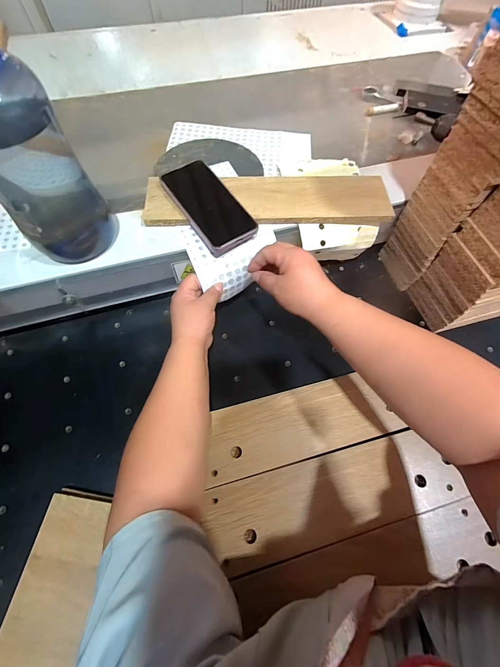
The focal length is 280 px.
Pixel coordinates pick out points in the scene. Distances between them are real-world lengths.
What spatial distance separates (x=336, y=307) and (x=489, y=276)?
23.2cm

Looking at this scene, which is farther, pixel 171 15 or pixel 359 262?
pixel 171 15

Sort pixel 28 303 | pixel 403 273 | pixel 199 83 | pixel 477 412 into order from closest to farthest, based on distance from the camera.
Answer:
pixel 477 412 → pixel 28 303 → pixel 403 273 → pixel 199 83

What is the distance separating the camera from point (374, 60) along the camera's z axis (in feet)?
2.107

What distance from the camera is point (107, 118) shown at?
509 millimetres

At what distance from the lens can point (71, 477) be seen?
37.1cm

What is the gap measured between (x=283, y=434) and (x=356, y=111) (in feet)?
2.089

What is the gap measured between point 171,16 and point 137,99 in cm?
146.1

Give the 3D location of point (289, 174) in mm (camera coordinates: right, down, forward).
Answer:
(67, -269, 475)

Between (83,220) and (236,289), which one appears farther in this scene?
(236,289)

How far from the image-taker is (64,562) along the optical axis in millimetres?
308

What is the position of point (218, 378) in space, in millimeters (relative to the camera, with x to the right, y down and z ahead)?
(-48, 68, 428)

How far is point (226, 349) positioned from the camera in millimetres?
455

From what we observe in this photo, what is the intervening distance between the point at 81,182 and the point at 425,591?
53.2 cm

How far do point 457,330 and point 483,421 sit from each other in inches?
12.83

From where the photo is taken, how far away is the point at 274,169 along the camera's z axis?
1.584 feet

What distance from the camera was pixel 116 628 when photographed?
181mm

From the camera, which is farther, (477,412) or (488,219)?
(488,219)

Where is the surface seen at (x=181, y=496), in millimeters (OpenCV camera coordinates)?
(-64, 152, 261)

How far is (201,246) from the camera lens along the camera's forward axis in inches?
16.09

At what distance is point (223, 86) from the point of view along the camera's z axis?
579 millimetres

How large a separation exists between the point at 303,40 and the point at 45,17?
1291 millimetres

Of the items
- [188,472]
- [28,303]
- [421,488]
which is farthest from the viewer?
[28,303]
